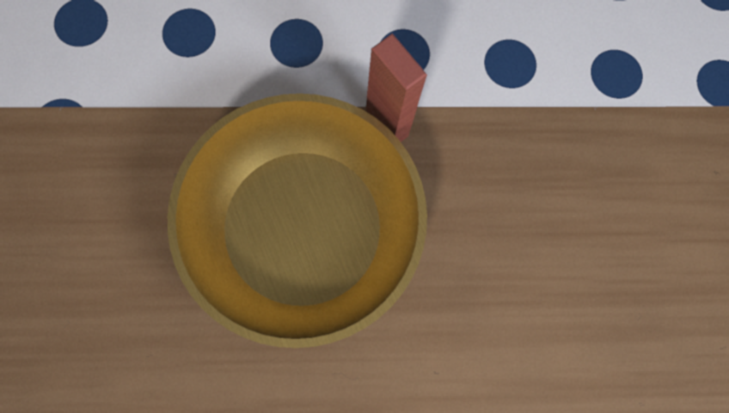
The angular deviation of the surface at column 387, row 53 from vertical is 90°.
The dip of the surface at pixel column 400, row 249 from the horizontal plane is 59°.
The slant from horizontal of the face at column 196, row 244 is 61°.
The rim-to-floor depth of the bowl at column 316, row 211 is 1.2 in.
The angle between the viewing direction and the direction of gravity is 12°.
